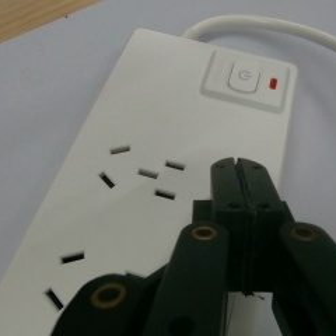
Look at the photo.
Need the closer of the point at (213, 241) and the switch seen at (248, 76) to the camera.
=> The point at (213, 241).
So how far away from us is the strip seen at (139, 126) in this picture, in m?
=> 0.130 meters.
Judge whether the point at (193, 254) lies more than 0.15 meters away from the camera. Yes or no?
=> No.
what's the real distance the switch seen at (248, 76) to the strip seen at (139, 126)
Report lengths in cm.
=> 5.5 centimeters.
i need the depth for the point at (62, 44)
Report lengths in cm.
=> 18.7 centimeters.
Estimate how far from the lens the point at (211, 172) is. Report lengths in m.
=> 0.103 meters.
